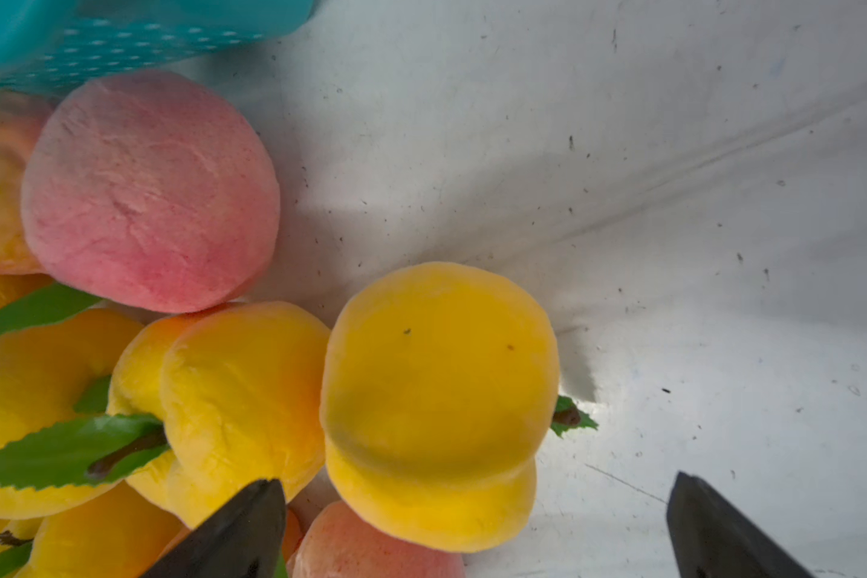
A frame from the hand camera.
Sideways move to line up with the yellow peach at pixel 16,385, please. Answer in a sentence.
Answer: The left/right displacement of the yellow peach at pixel 16,385 relative to the tool tip is 17.0 cm to the left.
What is the projected distance from the fingertips to the yellow peach at pixel 16,385 along the approach direction? Answer in a sentence.
Answer: The forward offset of the yellow peach at pixel 16,385 from the gripper's fingertips along the approach axis is 5.2 cm.
